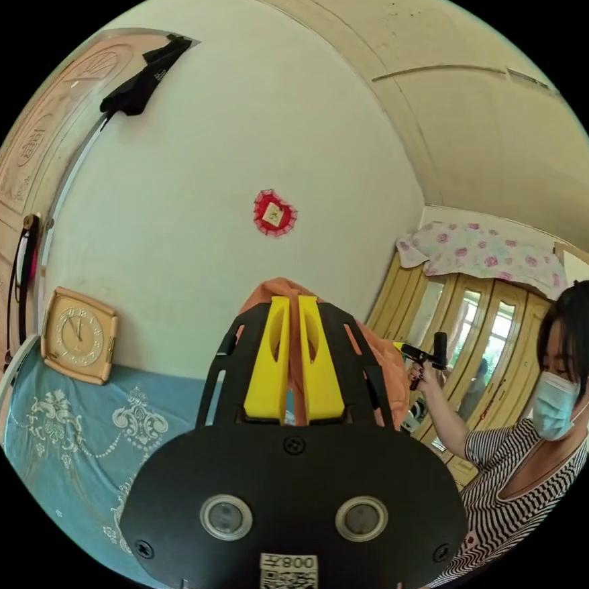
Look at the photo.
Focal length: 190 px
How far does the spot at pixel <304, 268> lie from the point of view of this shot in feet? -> 4.3 ft
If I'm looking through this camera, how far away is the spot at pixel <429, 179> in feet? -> 6.7 ft
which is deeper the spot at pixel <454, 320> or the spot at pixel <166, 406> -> The spot at pixel <454, 320>
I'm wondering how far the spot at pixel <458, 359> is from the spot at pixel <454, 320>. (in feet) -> 1.3 ft
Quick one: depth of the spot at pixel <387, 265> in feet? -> 6.9 ft
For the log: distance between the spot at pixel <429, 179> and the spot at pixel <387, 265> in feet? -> 5.2 ft
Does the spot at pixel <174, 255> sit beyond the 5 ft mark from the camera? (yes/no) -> No
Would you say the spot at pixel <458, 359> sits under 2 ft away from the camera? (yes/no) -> No
